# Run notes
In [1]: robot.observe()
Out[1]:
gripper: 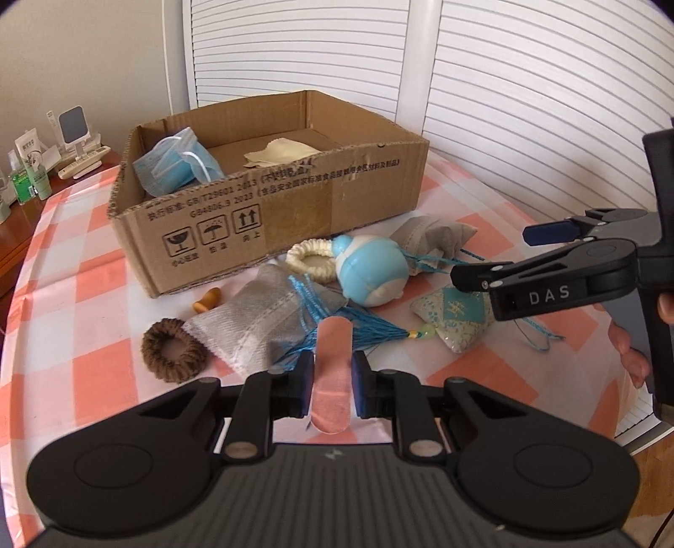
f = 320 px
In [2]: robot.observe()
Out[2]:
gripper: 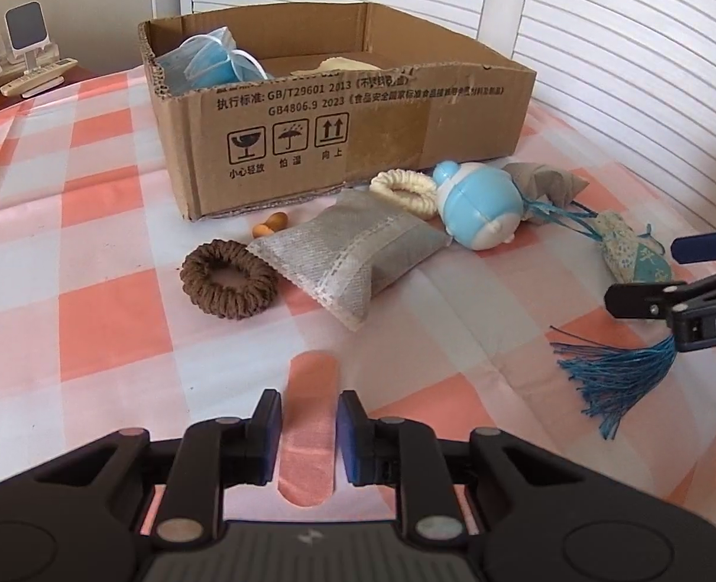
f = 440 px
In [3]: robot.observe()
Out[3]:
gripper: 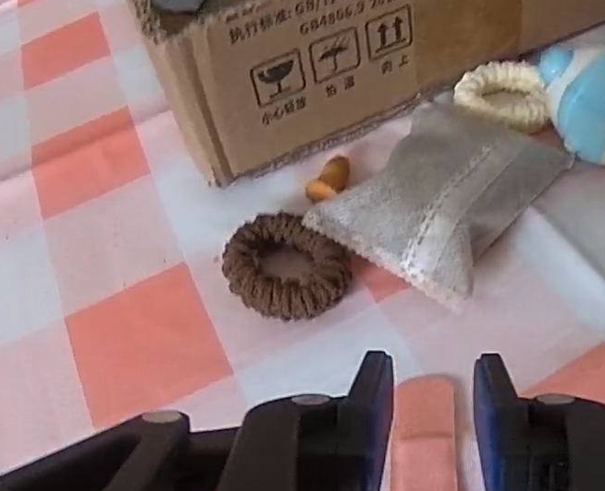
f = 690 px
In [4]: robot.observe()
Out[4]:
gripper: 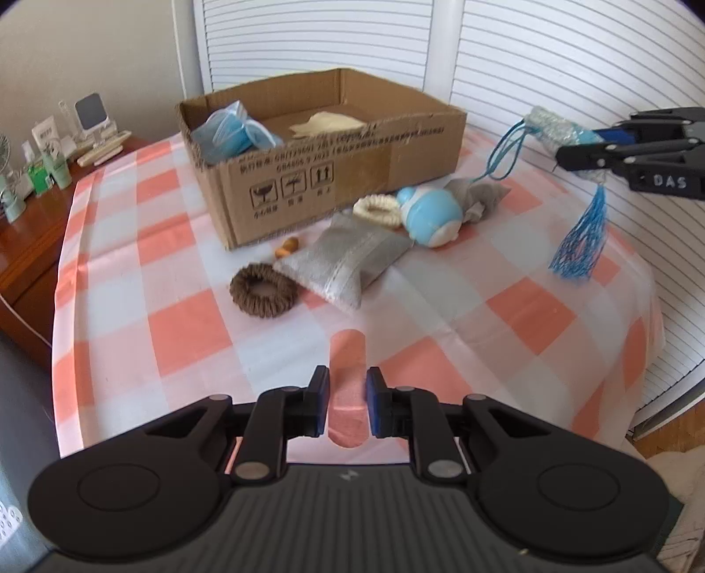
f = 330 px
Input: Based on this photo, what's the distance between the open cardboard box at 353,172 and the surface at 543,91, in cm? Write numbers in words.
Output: thirty-seven centimetres
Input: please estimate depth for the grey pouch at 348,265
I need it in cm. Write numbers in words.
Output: twenty-one centimetres
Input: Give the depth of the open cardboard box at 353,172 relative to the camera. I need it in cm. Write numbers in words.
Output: twenty-five centimetres
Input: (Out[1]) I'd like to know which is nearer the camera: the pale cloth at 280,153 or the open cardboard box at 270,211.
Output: the open cardboard box
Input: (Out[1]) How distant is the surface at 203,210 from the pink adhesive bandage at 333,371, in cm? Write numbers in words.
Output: twelve centimetres
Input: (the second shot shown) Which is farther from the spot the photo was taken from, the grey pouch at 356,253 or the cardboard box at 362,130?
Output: the cardboard box
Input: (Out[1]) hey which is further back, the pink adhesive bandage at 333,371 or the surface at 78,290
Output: the surface at 78,290
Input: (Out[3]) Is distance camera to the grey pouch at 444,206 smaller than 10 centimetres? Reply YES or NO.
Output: NO
